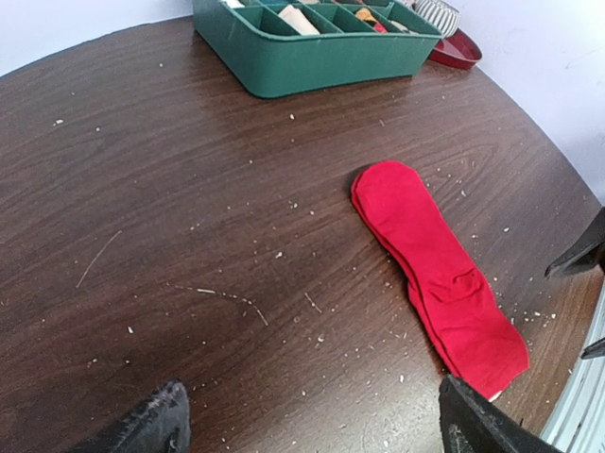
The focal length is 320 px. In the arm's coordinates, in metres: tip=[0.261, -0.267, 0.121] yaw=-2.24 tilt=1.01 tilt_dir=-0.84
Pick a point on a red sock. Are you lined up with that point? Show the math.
Red sock: at (475, 340)
Spot straight below the gripper: (272, 403)
Gap right in the image ≈ 0.162 m
Gap up in the image ≈ 0.043 m
Image right, in the arm's axes = (cos(yaw), sin(yaw)) = (cos(-2.24), sin(-2.24)) = (-0.620, -0.784)
Image up, in the arm's axes = (-sin(yaw), cos(yaw)) = (0.784, -0.620)
Move = gap right × image right + gap up × image up = 0.162 × (-0.620, -0.784) + 0.043 × (0.784, -0.620) = (-0.067, -0.154) m
New position = tip + move = (0.261, -0.267) + (-0.067, -0.154) = (0.194, -0.421) m
Length of the move = √((-0.067)² + (-0.154)²) = 0.168 m
Lined up (within 0.02 m)? 0.168 ≥ 0.02, so no
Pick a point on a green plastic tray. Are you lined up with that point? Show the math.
Green plastic tray: at (276, 61)
Spot straight below the gripper: (272, 403)
Gap right in the image ≈ -0.026 m
Gap up in the image ≈ 0.279 m
Image right, in the arm's axes = (cos(yaw), sin(yaw)) = (cos(-2.24), sin(-2.24)) = (-0.620, -0.784)
Image up, in the arm's axes = (-sin(yaw), cos(yaw)) = (0.784, -0.620)
Move = gap right × image right + gap up × image up = -0.026 × (-0.620, -0.784) + 0.279 × (0.784, -0.620) = (0.235, -0.153) m
New position = tip + move = (0.261, -0.267) + (0.235, -0.153) = (0.496, -0.420) m
Length of the move = √(0.235² + (-0.153)²) = 0.280 m
Lined up (within 0.02 m)? 0.280 ≥ 0.02, so no
